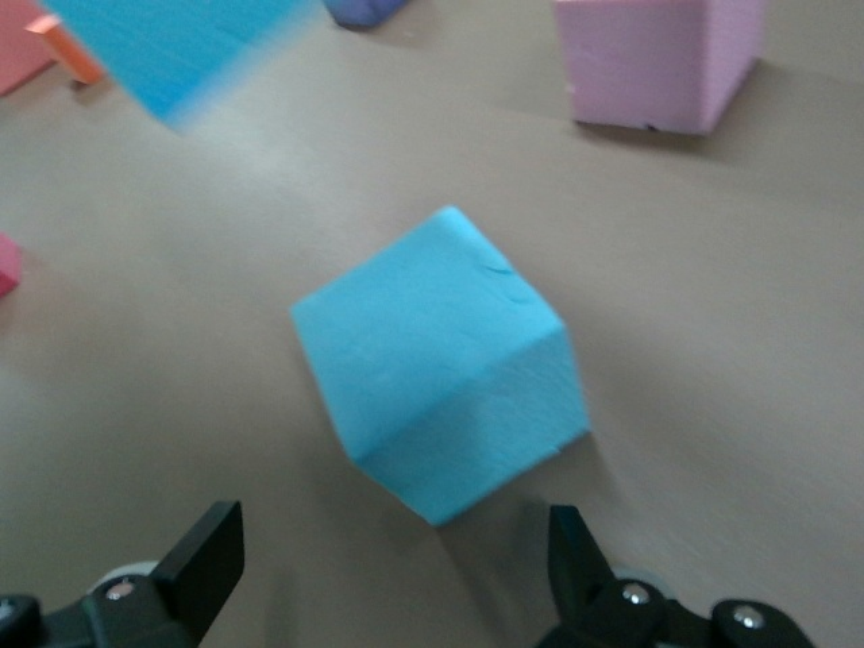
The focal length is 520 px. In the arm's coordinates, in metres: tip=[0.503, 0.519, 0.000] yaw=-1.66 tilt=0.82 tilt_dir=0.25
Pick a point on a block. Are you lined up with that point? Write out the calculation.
Block: at (442, 361)
Spot straight below the gripper: (413, 525)
Error right in the picture ≈ 0.031 m
Error up in the picture ≈ 0.022 m
Picture right, in the arm's axes = (cos(yaw), sin(yaw)) = (cos(-1.66), sin(-1.66)) = (-0.089, -0.996)
Picture up, in the arm's axes = (-sin(yaw), cos(yaw)) = (0.996, -0.089)
Move = error right · picture right + error up · picture up = 0.031 · (-0.089, -0.996) + 0.022 · (0.996, -0.089) = (0.019, -0.033) m
Goal = tip + move = (0.503, 0.519) + (0.019, -0.033) = (0.522, 0.486) m
Length of the move = √(0.019² + (-0.033)²) = 0.038 m
Lined up (within 0.02 m)? 0.038 ≥ 0.02, so no
